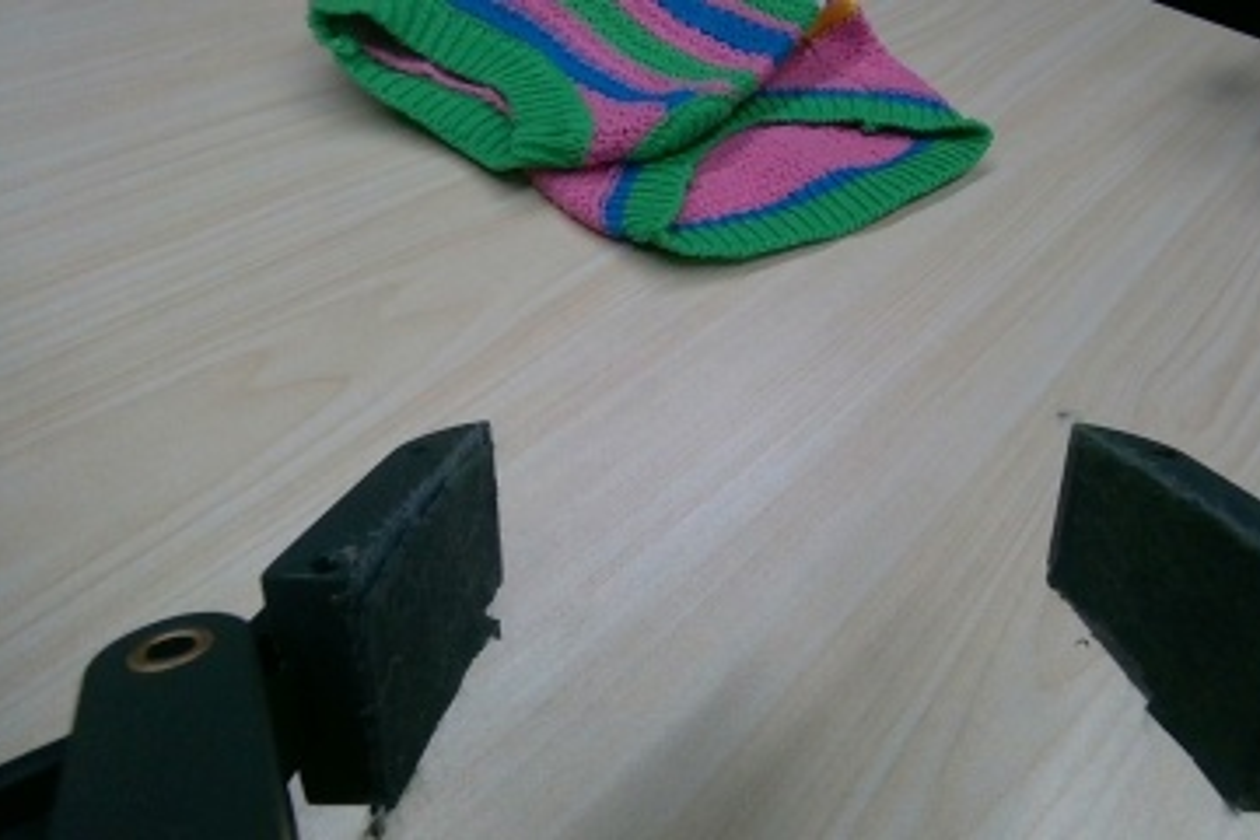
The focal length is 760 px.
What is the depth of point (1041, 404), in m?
0.207
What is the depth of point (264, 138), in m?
0.254
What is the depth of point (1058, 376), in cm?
21.4
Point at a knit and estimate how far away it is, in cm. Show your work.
Location: (722, 134)
Opposite edges: (428, 129), (985, 129)
Apparent size = 985 - 428 = 557 px
Actual size ~ 19.9 cm
Depth = focal length * actual size / apparent size = 760 * 19.9 / 557 = 27.2 cm
